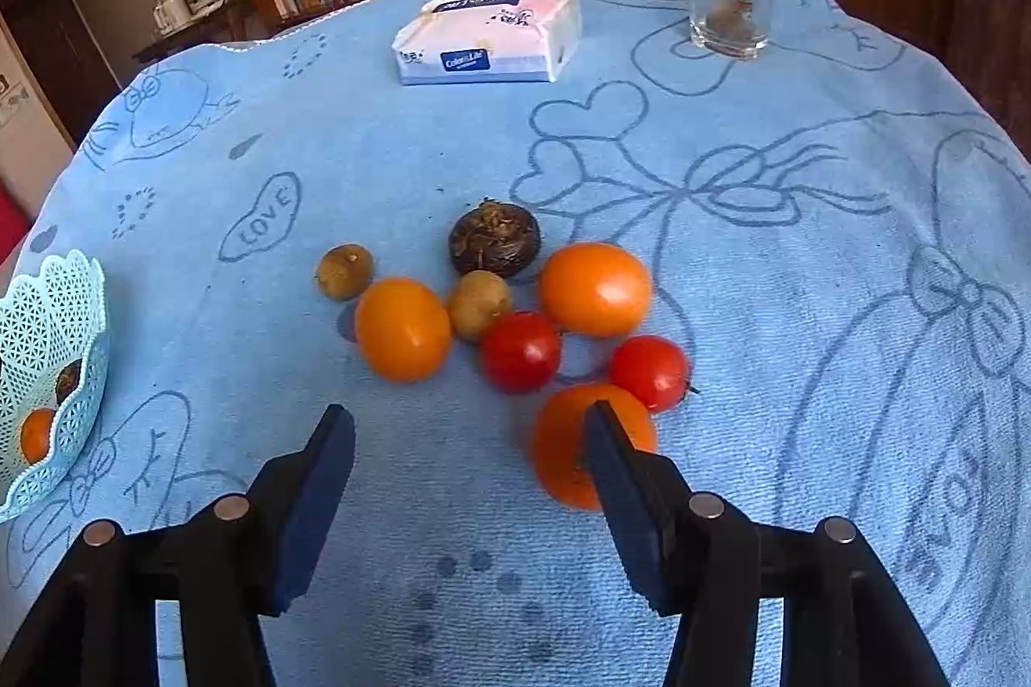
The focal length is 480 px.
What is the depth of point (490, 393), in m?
0.18
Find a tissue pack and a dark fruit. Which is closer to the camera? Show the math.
Tissue pack: pixel (489, 39), depth ≈ 29.9 cm
Dark fruit: pixel (495, 240), depth ≈ 19.8 cm
Depths: 19.8 < 29.9
Closer to the camera: dark fruit
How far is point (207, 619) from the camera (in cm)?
4.6
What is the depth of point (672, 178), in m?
0.22
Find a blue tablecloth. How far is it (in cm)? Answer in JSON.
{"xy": [826, 274], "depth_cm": 16.5}
